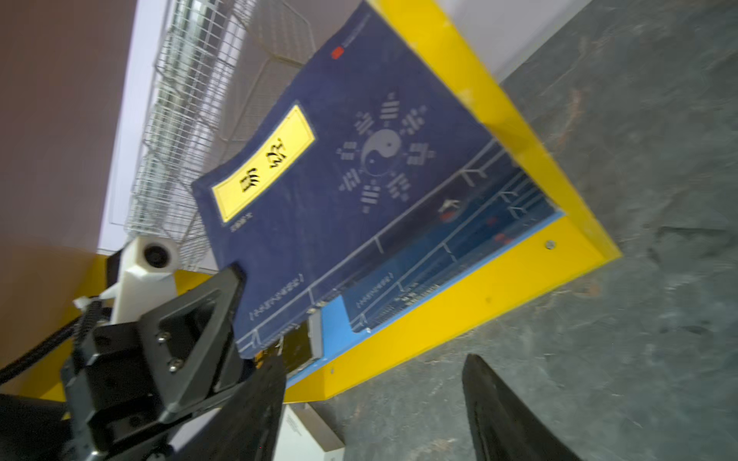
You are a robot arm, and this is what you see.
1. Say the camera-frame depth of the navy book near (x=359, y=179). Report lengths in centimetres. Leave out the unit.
15
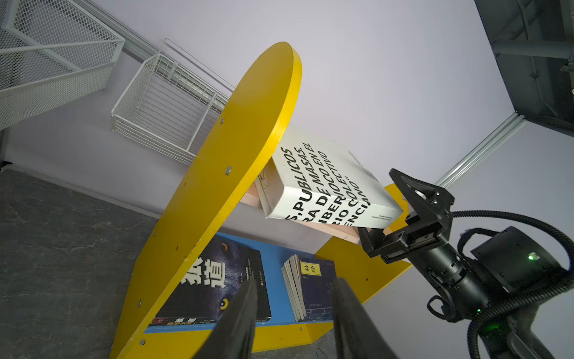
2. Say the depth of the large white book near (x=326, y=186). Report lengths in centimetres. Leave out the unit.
22
